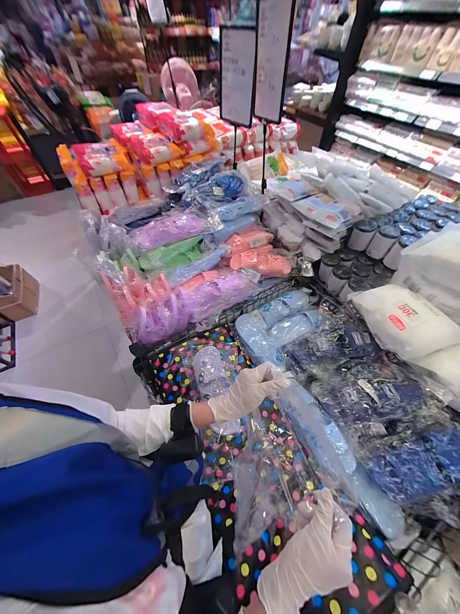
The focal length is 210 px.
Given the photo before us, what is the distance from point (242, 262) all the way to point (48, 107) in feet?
7.216

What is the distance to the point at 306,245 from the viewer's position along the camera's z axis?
101.8cm

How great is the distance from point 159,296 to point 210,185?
69.7 centimetres

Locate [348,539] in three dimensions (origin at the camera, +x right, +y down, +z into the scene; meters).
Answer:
(0.151, 0.296, 0.273)

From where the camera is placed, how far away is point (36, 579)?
0.457 ft

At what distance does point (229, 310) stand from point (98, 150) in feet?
3.838

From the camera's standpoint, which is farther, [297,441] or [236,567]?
[297,441]

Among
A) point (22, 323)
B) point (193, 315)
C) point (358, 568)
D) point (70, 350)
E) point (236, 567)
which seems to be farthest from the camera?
point (22, 323)

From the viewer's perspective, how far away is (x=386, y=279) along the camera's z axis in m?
0.894

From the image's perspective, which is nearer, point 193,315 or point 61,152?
point 193,315

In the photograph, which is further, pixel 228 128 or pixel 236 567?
pixel 228 128

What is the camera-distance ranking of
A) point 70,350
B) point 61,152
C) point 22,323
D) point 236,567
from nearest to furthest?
point 236,567, point 61,152, point 70,350, point 22,323

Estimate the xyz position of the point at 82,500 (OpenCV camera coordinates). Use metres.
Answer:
(-0.126, 0.165, 0.183)

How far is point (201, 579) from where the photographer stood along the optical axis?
0.339 meters

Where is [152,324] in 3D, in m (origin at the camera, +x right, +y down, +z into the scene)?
(-0.271, 0.062, 0.751)

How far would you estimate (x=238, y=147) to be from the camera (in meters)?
1.350

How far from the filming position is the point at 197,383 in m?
0.710

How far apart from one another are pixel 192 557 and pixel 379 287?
911mm

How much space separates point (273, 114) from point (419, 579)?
1.490m

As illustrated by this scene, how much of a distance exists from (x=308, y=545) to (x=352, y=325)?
68.3cm

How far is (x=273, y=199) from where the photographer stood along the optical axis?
1.155 meters

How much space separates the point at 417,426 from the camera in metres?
0.616

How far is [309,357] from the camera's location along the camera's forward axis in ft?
2.470
